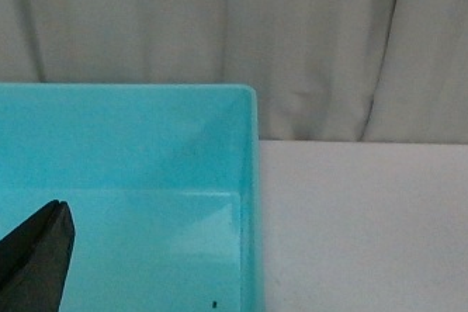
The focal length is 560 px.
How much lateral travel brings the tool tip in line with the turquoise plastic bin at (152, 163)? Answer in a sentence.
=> In the left-right direction, the turquoise plastic bin at (152, 163) is displaced from the claw by 7.8 cm left.
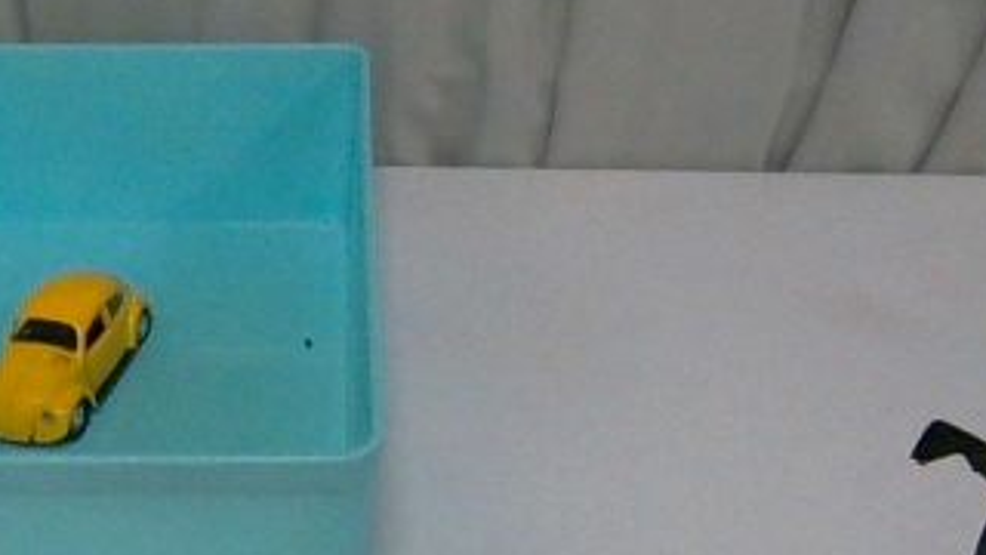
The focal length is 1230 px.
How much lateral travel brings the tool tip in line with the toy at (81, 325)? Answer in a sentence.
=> In the left-right direction, the toy at (81, 325) is displaced from the claw by 11.0 cm left.
